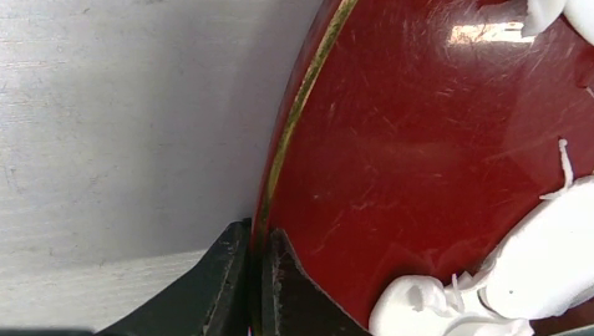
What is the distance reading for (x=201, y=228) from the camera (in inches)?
5.74

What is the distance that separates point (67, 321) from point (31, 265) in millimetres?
24

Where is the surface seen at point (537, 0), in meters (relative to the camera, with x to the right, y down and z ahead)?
(0.055, -0.038, 0.126)

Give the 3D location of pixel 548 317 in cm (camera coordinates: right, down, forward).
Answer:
(9.1, 5.5, 19.8)

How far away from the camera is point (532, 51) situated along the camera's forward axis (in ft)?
0.458

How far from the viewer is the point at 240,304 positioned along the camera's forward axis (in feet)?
0.355

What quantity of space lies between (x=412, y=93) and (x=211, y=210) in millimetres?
60

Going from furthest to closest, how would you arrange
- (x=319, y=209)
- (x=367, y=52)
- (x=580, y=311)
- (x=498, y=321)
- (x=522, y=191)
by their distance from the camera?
(x=580, y=311), (x=498, y=321), (x=522, y=191), (x=319, y=209), (x=367, y=52)

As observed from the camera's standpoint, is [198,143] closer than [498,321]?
Yes

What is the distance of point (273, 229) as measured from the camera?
13.6 centimetres

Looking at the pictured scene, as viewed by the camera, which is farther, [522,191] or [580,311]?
[580,311]

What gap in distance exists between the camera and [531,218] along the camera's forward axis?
172mm

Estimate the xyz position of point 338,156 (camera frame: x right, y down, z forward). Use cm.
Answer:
(1.0, -0.3, 14.0)

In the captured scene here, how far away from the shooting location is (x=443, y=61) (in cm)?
13.4

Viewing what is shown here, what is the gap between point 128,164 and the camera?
0.421 feet

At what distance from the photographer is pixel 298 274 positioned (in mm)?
105

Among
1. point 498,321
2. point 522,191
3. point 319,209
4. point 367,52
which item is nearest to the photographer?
point 367,52

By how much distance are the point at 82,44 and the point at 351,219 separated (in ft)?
0.275

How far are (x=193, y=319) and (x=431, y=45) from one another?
8.6 centimetres

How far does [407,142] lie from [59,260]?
9.7 cm

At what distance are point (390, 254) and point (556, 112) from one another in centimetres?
6.2

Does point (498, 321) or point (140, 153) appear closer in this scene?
point (140, 153)

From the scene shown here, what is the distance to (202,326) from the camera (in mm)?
78
